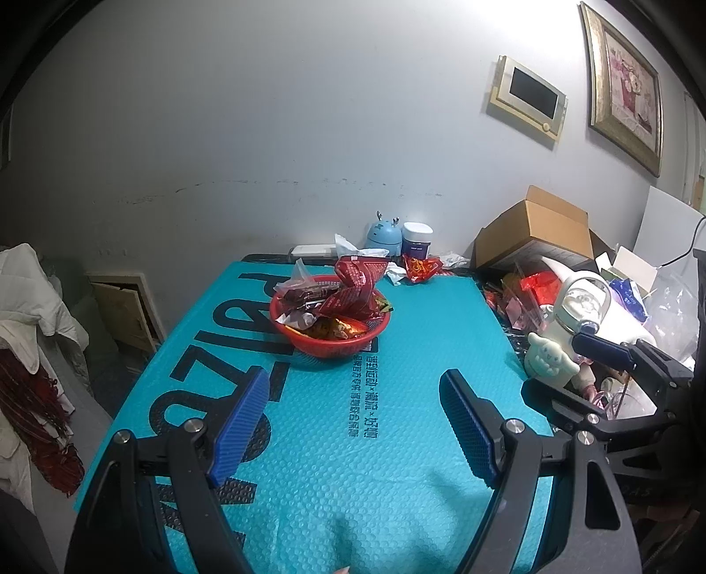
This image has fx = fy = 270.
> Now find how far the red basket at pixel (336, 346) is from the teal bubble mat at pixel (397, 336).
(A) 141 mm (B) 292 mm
(A)
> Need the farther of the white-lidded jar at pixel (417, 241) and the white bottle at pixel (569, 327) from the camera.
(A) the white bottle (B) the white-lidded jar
(B)
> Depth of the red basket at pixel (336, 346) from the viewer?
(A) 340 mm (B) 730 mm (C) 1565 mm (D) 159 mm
(A)
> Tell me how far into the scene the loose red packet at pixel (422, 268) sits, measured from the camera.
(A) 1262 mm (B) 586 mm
(B)
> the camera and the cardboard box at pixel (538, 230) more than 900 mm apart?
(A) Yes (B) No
(B)
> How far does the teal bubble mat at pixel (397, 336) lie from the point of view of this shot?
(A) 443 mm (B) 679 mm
(A)
